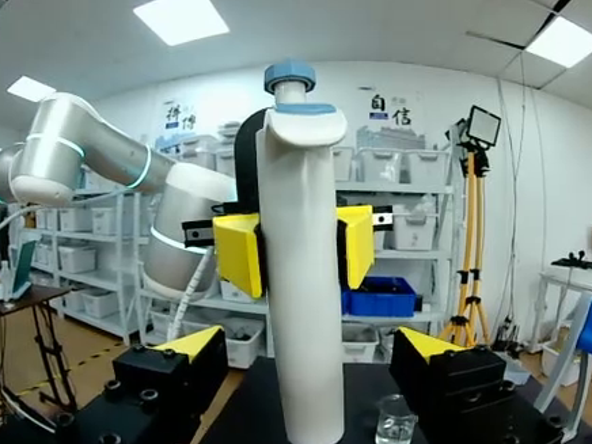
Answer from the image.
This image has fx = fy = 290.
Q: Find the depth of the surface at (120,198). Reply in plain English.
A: In camera coordinates, the surface at (120,198) has a depth of 2059 millimetres.
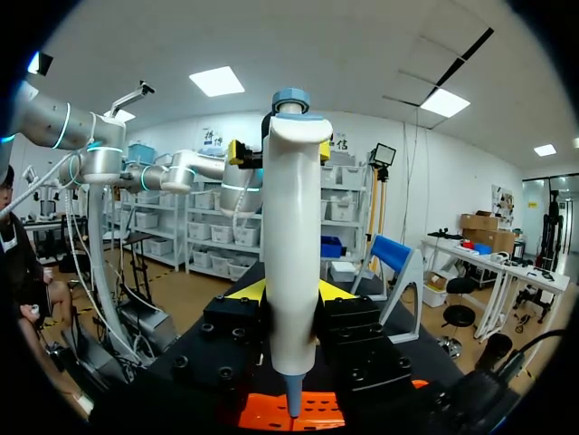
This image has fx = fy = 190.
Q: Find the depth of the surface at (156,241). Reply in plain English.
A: In camera coordinates, the surface at (156,241) has a depth of 2541 millimetres.
